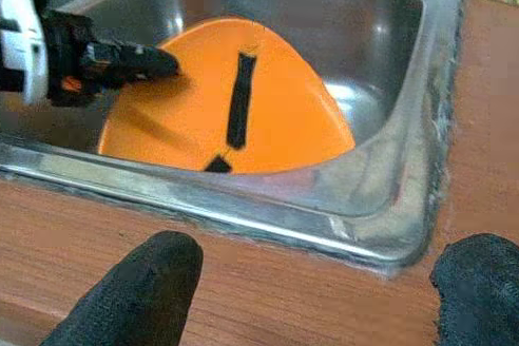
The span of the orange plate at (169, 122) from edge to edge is 17.9 cm.
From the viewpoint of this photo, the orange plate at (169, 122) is 36.5 cm away.
